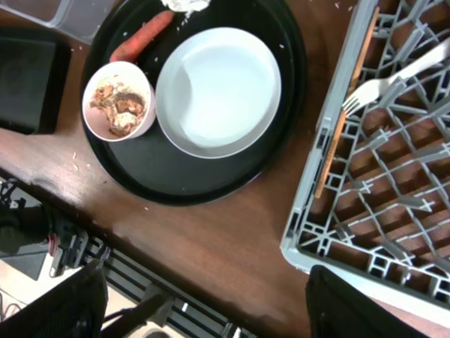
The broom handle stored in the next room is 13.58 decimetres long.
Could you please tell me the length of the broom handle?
13.58 decimetres
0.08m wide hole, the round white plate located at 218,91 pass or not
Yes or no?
no
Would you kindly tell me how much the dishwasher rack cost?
I can't tell the price of the rack from the photo.
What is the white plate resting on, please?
A round black tray
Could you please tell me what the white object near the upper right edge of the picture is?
A fork
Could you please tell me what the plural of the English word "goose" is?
Geese
